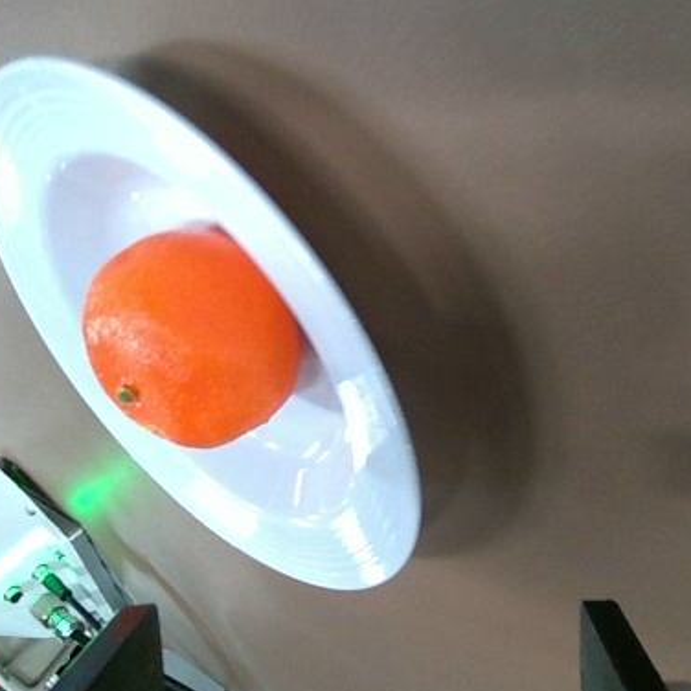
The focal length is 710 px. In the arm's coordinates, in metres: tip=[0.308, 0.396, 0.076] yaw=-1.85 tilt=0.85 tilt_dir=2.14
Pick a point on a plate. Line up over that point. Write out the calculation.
Plate: pixel (361, 517)
Going straight down, the gripper lands at: (540, 414)
Gap right in the image ~ -0.050 m
Gap up in the image ~ -0.059 m
Image right, in the arm's axes = (cos(yaw), sin(yaw)) = (cos(-1.85), sin(-1.85)) = (-0.276, -0.961)
Image up, in the arm's axes = (-sin(yaw), cos(yaw)) = (0.961, -0.276)
Move = gap right * image right + gap up * image up = -0.050 * (-0.276, -0.961) + (-0.059) * (0.961, -0.276) = (-0.043, 0.064) m
New position = tip + move = (0.308, 0.396) + (-0.043, 0.064) = (0.265, 0.460) m
Distance to move = sqrt((-0.043)**2 + 0.064**2) = 0.077 m
Lined up before moving (within 0.02 m)? 0.077 >= 0.02, so no
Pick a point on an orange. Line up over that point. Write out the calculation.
Orange: pixel (192, 339)
Going straight down, the gripper lands at: (540, 414)
Gap right in the image ~ -0.094 m
Gap up in the image ~ 0.016 m
Image right, in the arm's axes = (cos(yaw), sin(yaw)) = (cos(-1.85), sin(-1.85)) = (-0.276, -0.961)
Image up, in the arm's axes = (-sin(yaw), cos(yaw)) = (0.961, -0.276)
Move = gap right * image right + gap up * image up = -0.094 * (-0.276, -0.961) + 0.016 * (0.961, -0.276) = (0.041, 0.086) m
New position = tip + move = (0.308, 0.396) + (0.041, 0.086) = (0.349, 0.482) m
Distance to move = sqrt(0.041**2 + 0.086**2) = 0.095 m
Lined up before moving (within 0.02 m)? 0.095 >= 0.02, so no
